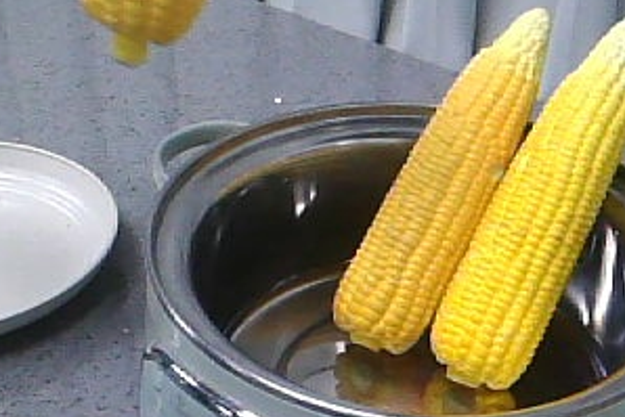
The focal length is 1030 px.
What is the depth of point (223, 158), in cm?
48.9
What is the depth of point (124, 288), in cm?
61.7
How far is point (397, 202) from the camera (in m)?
0.488
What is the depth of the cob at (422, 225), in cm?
50.0
